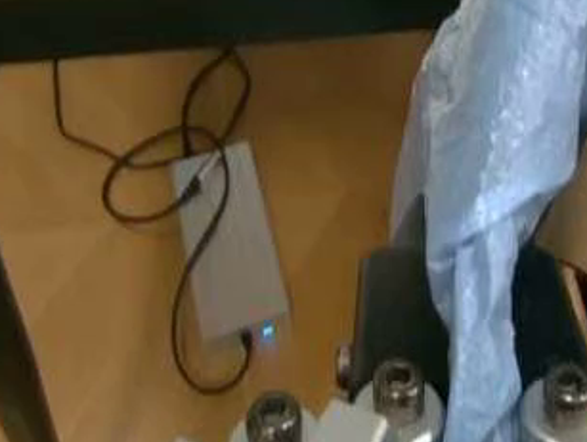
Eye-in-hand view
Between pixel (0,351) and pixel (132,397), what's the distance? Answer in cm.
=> roughly 44.1 cm
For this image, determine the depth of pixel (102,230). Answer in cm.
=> roughly 105.9 cm
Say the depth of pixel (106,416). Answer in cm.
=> roughly 93.9 cm
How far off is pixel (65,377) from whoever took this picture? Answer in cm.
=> roughly 96.3 cm
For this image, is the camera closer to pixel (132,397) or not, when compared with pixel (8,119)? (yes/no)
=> yes
